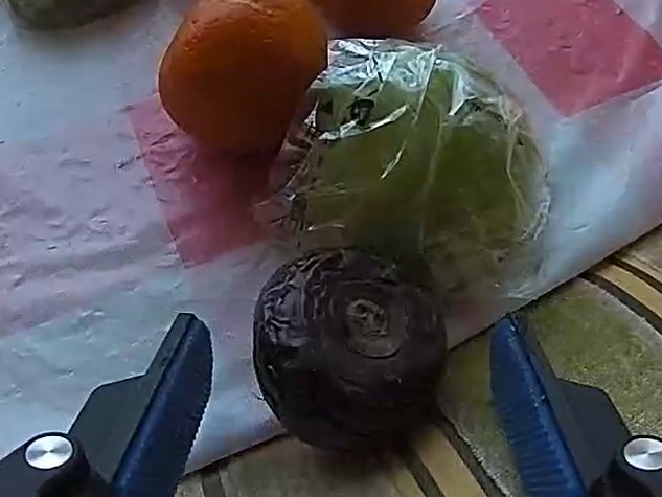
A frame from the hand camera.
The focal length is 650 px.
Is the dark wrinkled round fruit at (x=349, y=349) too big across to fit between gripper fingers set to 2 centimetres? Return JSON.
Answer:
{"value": true}
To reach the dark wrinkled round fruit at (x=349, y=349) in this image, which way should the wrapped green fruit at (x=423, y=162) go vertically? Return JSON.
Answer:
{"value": "down"}
